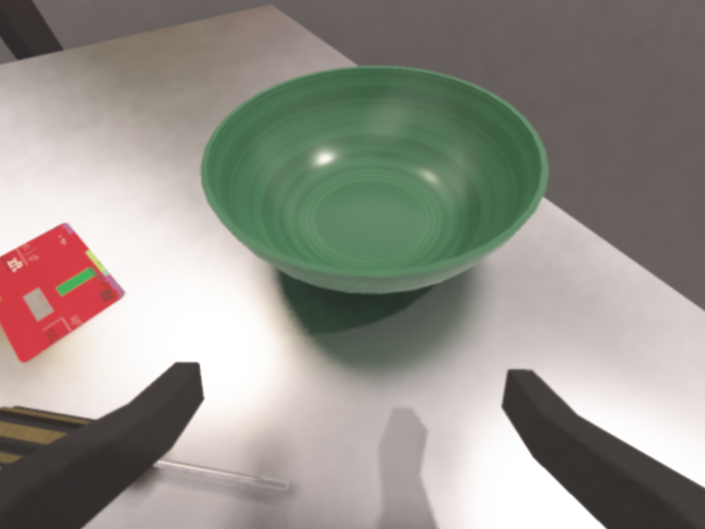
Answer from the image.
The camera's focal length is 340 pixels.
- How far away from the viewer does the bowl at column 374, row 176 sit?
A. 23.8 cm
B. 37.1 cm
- A. 23.8 cm
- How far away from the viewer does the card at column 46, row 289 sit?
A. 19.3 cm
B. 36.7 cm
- A. 19.3 cm
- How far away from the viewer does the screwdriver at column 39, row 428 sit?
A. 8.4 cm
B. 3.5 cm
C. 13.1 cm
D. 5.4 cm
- C. 13.1 cm
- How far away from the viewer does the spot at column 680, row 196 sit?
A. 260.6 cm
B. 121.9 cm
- B. 121.9 cm
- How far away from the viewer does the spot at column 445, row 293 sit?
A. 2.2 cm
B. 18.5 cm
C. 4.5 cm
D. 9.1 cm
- B. 18.5 cm
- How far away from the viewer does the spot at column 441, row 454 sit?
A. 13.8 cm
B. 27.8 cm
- A. 13.8 cm
